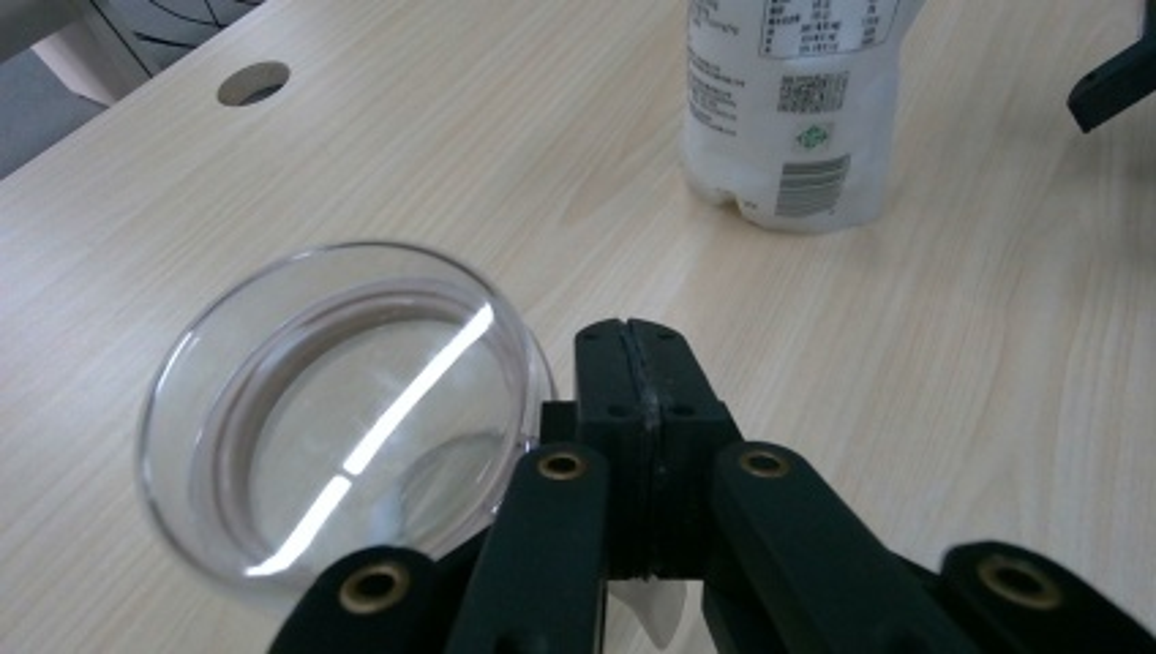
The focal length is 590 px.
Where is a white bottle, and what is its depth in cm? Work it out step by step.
Position in the image: (792, 115)
Edge pixels: (685, 117), (895, 117)
Apparent size = 895 − 685 = 210 px
Real size ≈ 7.5 cm
Depth = focal length × real size ÷ apparent size = 590 × 7.5 ÷ 210 = 21.1 cm
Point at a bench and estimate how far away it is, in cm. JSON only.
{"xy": [410, 151], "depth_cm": 32.4}
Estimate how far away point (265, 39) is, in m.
0.416
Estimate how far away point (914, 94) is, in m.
0.297
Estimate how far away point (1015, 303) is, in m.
0.225
